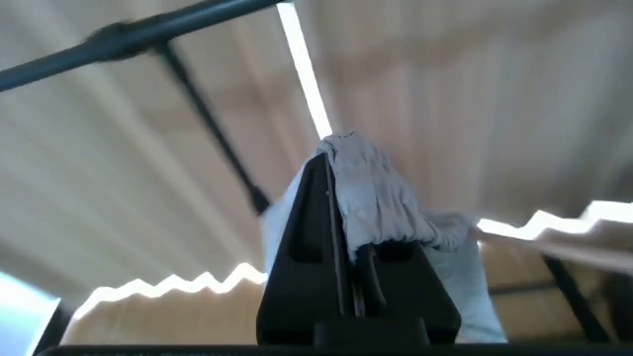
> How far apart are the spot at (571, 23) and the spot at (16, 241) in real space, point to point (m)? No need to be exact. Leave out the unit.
1.59
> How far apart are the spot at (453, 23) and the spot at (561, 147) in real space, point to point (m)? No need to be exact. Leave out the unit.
0.49
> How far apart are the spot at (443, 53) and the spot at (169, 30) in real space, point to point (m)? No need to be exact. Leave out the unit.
0.52
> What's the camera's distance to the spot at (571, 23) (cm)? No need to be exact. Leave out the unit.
59
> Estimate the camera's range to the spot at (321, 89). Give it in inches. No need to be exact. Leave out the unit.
26
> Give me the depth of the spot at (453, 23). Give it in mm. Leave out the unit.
585
